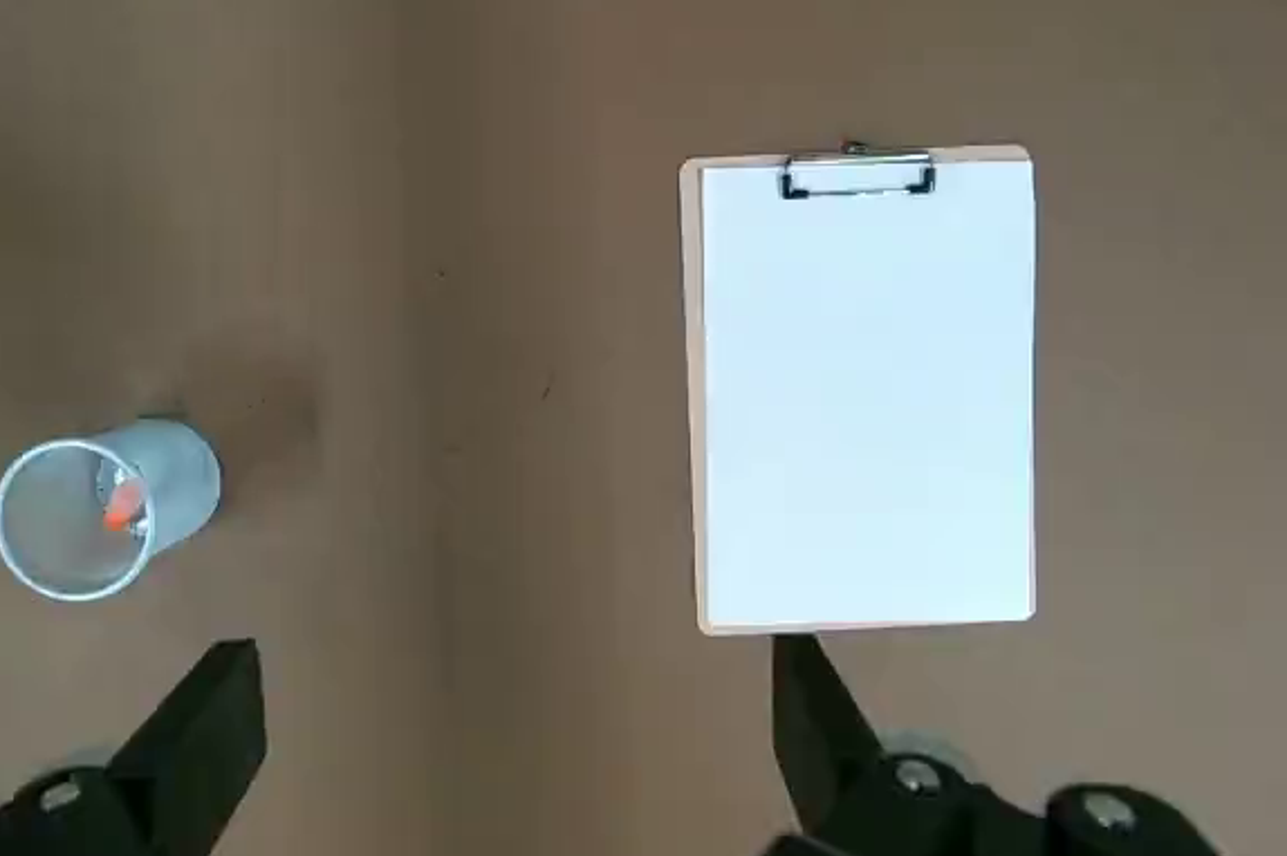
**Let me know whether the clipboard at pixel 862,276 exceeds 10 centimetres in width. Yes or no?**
Yes

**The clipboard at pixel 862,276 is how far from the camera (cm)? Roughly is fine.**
About 56 centimetres.

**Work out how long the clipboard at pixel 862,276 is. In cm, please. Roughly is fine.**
It's 32 centimetres long.

